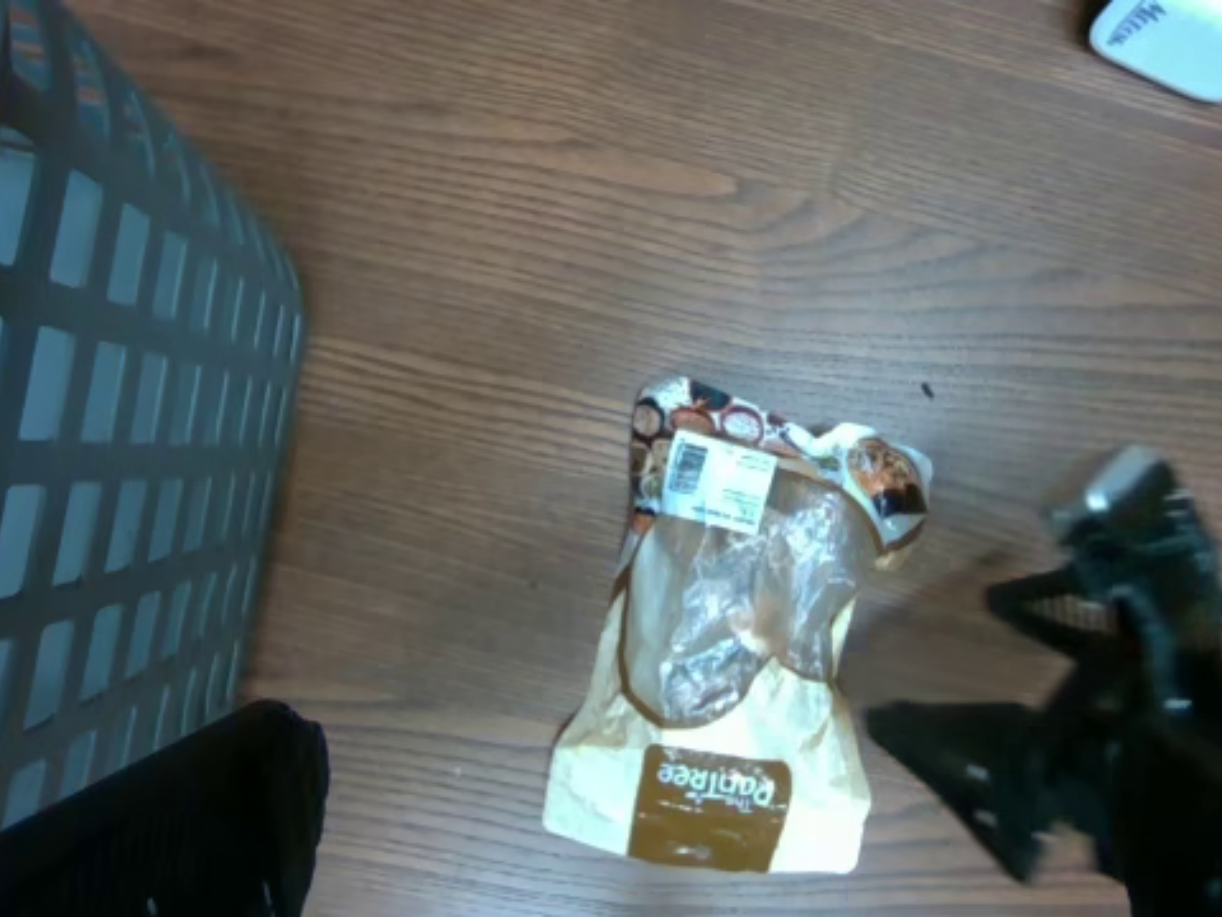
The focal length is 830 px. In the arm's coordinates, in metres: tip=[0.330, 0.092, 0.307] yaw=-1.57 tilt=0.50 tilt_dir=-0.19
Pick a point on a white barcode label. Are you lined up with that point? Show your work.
White barcode label: pixel (719, 472)
Where the gripper would land: (641, 554)
Error right in the picture ≈ 0.035 m
Error up in the picture ≈ 0.039 m
Picture right, in the arm's axes = (cos(yaw), sin(yaw)) = (cos(-1.57), sin(-1.57)) = (0.001, -1.000)
Picture up, in the arm's axes = (-sin(yaw), cos(yaw)) = (1.000, 0.001)
Move = error right × picture right + error up × picture up = 0.035 × (0.001, -1.000) + 0.039 × (1.000, 0.001) = (0.039, -0.035) m
Goal = tip + move = (0.330, 0.092) + (0.039, -0.035) = (0.369, 0.057) m
Distance to move = √(0.039² + (-0.035)²) = 0.052 m
Lined up (within 0.02 m)? 0.052 ≥ 0.02, so no
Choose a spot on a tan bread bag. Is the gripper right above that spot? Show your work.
Tan bread bag: pixel (709, 773)
Where the gripper would land: (641, 554)
Error right in the picture ≈ 0.031 m
Error up in the picture ≈ -0.097 m
Picture right, in the arm's axes = (cos(yaw), sin(yaw)) = (cos(-1.57), sin(-1.57)) = (0.001, -1.000)
Picture up, in the arm's axes = (-sin(yaw), cos(yaw)) = (1.000, 0.001)
Move = error right × picture right + error up × picture up = 0.031 × (0.001, -1.000) + (-0.097) × (1.000, 0.001) = (-0.097, -0.031) m
Goal = tip + move = (0.330, 0.092) + (-0.097, -0.031) = (0.233, 0.061) m
Distance to move = √((-0.097)² + (-0.031)²) = 0.102 m
Lined up (within 0.02 m)? 0.102 ≥ 0.02, so no
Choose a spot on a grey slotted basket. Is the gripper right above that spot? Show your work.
Grey slotted basket: pixel (98, 309)
Where the gripper would land: (641, 554)
Error right in the picture ≈ -0.142 m
Error up in the picture ≈ 0.074 m
Picture right, in the arm's axes = (cos(yaw), sin(yaw)) = (cos(-1.57), sin(-1.57)) = (0.001, -1.000)
Picture up, in the arm's axes = (-sin(yaw), cos(yaw)) = (1.000, 0.001)
Move = error right × picture right + error up × picture up = -0.142 × (0.001, -1.000) + 0.074 × (1.000, 0.001) = (0.074, 0.142) m
Goal = tip + move = (0.330, 0.092) + (0.074, 0.142) = (0.404, 0.234) m
Distance to move = √(0.074² + 0.142²) = 0.160 m
Lined up (within 0.02 m)? 0.160 ≥ 0.02, so no
